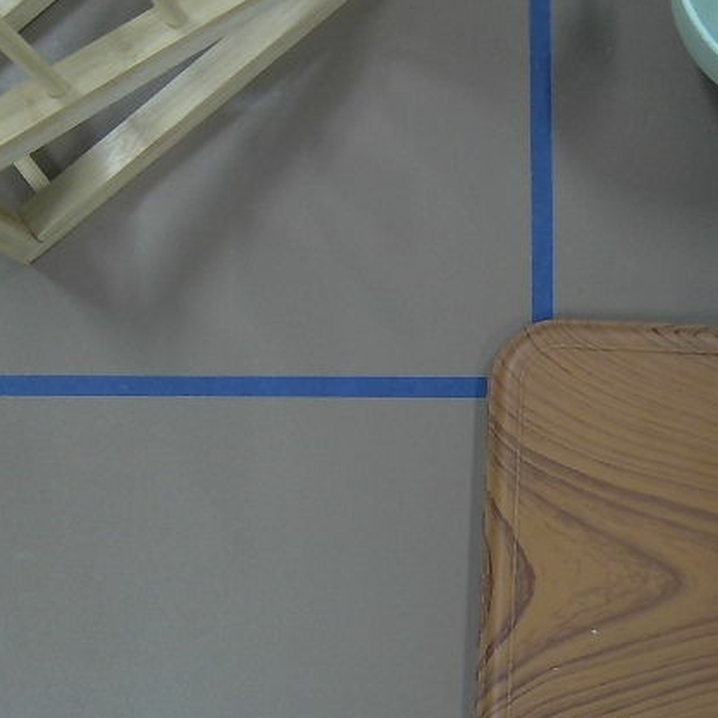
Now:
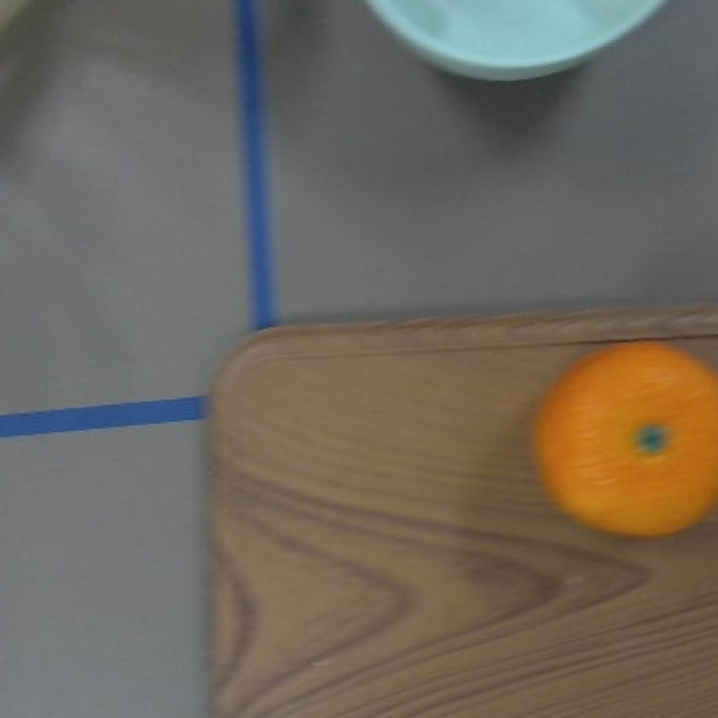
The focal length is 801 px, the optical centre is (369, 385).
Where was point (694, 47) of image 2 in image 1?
out of view
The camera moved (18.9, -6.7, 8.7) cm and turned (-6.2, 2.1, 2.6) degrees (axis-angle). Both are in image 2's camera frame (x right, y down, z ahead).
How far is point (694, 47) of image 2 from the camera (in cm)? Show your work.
Same point in image 1: out of view, so can't triangulate
Depth ≈ 27.2 cm
